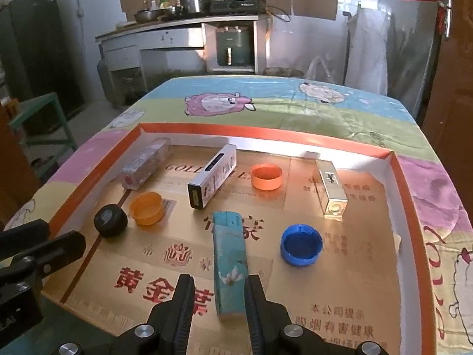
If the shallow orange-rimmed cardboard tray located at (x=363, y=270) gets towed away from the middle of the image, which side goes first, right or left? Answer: right
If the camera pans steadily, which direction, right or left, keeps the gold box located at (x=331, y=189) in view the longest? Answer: right
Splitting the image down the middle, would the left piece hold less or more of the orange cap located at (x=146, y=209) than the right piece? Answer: more
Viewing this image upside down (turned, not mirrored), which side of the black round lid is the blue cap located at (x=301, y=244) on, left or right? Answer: left
